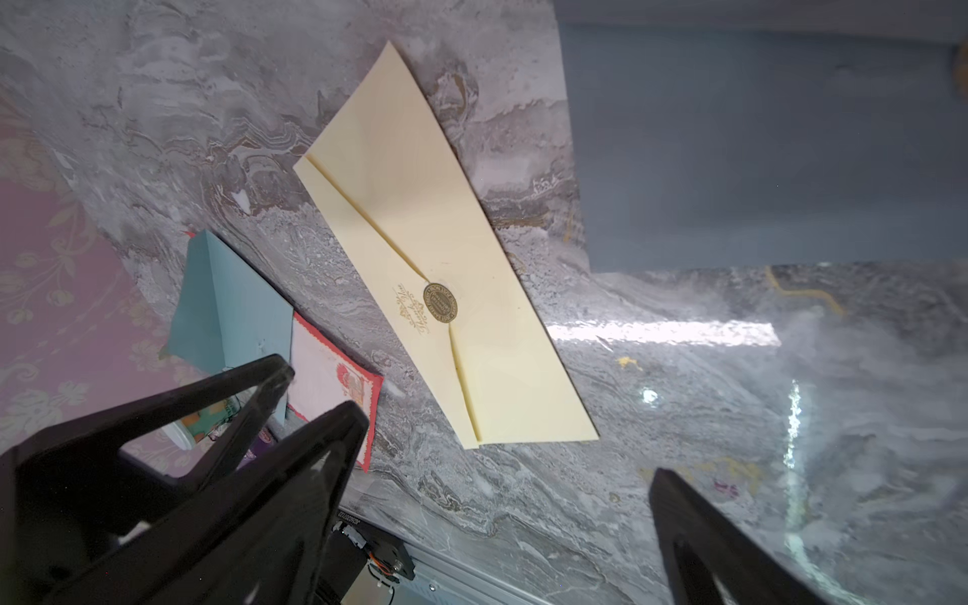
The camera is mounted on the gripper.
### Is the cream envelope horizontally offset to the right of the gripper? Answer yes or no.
No.

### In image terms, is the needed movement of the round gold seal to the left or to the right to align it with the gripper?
Right.

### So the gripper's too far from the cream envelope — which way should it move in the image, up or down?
Up.

